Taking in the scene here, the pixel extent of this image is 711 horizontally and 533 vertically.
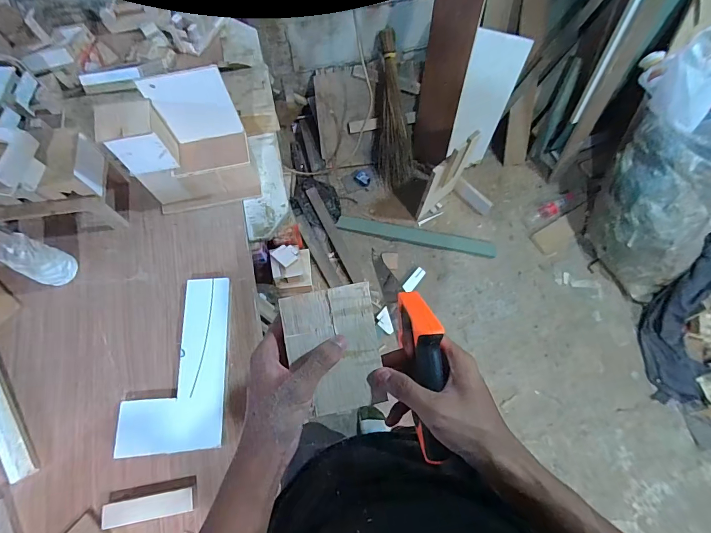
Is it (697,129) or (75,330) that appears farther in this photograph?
(697,129)

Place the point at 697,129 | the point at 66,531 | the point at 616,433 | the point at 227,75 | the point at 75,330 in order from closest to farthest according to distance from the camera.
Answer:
the point at 66,531, the point at 75,330, the point at 227,75, the point at 697,129, the point at 616,433

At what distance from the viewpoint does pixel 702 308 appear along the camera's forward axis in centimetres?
135.1

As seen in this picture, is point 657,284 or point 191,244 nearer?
point 191,244

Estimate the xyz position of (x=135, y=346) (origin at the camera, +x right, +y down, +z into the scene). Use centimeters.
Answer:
(-39.2, 14.2, 68.3)

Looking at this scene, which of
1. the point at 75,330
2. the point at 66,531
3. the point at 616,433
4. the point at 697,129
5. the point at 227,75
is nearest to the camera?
the point at 66,531

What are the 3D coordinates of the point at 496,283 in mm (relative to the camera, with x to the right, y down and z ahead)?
(545, 66, 1481)

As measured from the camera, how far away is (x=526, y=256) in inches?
59.65

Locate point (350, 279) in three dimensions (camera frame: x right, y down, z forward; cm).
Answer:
(-1.9, 5.2, 148.2)

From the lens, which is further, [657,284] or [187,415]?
[657,284]

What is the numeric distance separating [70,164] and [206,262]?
26.2 centimetres

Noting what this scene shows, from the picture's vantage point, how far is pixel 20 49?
86.0 centimetres

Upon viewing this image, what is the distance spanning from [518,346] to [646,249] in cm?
54.4

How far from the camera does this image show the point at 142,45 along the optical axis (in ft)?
2.814

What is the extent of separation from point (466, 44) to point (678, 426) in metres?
1.441

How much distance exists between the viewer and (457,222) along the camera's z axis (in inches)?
60.74

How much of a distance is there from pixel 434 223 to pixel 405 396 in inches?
50.71

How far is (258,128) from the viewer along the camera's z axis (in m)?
0.789

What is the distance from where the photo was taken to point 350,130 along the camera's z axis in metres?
1.523

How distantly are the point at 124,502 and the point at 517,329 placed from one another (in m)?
1.276

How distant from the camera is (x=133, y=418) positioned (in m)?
0.625

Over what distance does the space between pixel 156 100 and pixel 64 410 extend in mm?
532

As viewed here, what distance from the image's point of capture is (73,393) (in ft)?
2.136
